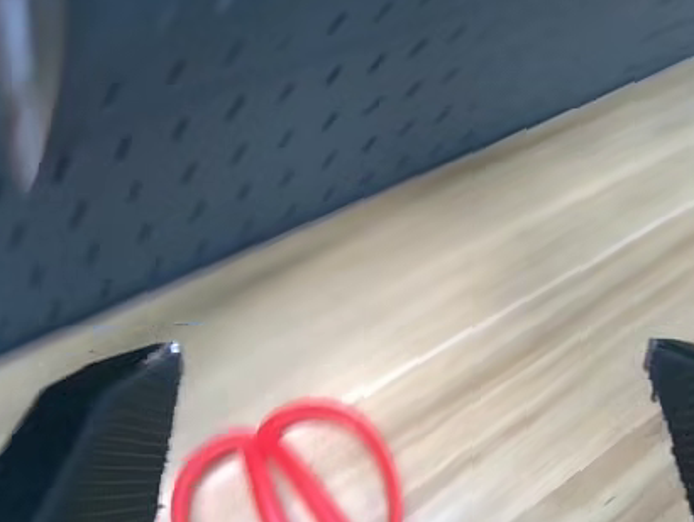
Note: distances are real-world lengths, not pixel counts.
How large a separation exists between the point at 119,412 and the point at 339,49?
0.244 meters

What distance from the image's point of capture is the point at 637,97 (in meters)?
0.467

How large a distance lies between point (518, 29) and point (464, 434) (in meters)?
0.215

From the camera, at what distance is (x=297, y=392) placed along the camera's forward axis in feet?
1.017

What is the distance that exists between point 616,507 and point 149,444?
261mm

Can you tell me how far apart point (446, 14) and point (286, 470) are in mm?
219

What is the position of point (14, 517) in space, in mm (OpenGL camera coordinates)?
(-30, -23, -60)

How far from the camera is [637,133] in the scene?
441 millimetres

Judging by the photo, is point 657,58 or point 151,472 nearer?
point 151,472

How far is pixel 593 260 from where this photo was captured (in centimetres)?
37.2

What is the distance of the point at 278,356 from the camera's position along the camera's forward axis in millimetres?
320

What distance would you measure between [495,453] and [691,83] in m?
0.337

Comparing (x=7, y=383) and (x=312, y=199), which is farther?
(x=312, y=199)

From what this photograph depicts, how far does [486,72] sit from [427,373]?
0.172 m

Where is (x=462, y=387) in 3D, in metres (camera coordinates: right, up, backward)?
(0.056, -0.061, -0.318)

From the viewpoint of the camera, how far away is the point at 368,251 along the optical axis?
1.190 ft

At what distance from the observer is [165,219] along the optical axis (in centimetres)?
31.4

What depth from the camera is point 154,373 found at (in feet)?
0.301

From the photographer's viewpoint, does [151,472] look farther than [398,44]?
No

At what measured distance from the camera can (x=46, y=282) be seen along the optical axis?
0.302 m

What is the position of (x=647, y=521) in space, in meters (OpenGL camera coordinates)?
(0.132, -0.115, -0.283)

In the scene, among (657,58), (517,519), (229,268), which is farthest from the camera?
(657,58)

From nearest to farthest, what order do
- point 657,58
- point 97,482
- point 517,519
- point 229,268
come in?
point 97,482 < point 517,519 < point 229,268 < point 657,58
